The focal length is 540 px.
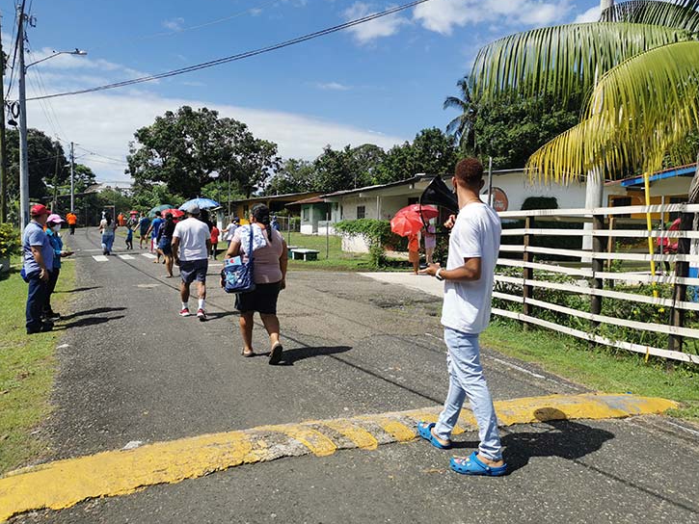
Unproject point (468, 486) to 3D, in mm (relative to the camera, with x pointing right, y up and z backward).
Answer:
(702, -1331, -3170)

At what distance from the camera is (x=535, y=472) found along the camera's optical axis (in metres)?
3.35

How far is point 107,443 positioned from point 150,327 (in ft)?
13.4

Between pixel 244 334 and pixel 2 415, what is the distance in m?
2.40

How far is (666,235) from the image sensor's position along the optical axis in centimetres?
555

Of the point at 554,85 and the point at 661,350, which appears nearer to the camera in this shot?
the point at 661,350

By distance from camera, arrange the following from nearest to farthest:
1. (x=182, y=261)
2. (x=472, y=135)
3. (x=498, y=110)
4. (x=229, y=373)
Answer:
(x=229, y=373)
(x=182, y=261)
(x=498, y=110)
(x=472, y=135)

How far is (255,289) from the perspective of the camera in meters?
5.87

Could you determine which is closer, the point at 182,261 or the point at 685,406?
the point at 685,406

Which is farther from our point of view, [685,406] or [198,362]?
[198,362]

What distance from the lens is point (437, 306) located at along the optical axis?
10.3 m

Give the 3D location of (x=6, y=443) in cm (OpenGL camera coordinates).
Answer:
(-238, -126, -374)

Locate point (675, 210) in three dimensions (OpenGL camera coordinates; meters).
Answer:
(3.34, 0.53, -5.45)

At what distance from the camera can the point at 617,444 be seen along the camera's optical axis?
12.4 feet

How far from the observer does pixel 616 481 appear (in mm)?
3256

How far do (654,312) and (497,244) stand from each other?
3.64m

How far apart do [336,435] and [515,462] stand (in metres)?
1.22

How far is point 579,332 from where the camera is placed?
21.7ft

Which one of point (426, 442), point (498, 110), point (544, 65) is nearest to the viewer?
point (426, 442)

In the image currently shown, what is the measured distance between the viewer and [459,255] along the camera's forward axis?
3.33 metres

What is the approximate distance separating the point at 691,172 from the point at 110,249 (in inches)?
787

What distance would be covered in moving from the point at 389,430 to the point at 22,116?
21549 mm

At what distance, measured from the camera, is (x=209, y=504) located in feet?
9.69
